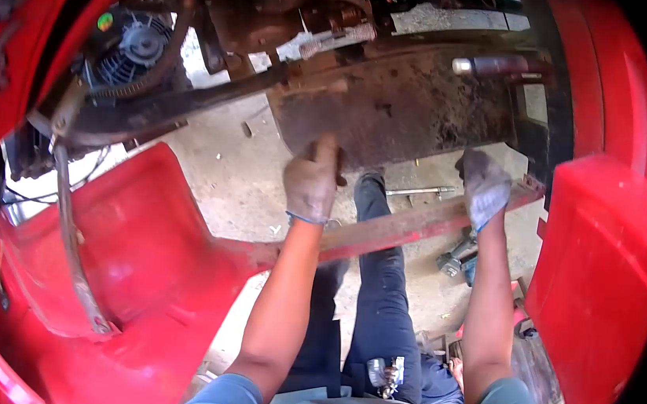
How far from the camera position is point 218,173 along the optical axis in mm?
969

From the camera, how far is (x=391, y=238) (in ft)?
1.48

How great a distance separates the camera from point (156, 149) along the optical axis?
43.7 cm

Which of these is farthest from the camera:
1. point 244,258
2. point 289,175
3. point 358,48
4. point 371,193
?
point 371,193

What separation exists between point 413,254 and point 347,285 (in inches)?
15.37

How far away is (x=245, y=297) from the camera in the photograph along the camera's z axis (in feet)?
1.31

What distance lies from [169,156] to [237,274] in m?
0.31

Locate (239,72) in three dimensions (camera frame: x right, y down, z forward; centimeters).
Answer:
(-19.3, -30.6, 48.7)

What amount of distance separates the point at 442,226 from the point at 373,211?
343mm

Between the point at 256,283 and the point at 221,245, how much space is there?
0.18 m

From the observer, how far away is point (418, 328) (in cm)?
134.2

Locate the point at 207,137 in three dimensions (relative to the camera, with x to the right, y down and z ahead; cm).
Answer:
(-47.8, -27.0, 89.4)

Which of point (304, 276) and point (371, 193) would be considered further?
point (371, 193)

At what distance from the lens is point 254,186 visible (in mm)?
999

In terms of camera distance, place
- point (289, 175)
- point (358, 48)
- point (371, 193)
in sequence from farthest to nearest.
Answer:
point (371, 193) > point (358, 48) > point (289, 175)

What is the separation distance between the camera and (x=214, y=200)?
104.8 cm

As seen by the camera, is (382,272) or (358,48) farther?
(382,272)

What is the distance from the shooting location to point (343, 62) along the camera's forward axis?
0.48 metres

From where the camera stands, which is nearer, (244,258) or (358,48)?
(358,48)

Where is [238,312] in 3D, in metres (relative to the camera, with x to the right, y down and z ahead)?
(-0.145, 0.194, 0.370)

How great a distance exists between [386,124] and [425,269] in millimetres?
836

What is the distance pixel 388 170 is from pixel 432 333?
1.22 metres

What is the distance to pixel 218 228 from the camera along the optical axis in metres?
1.10
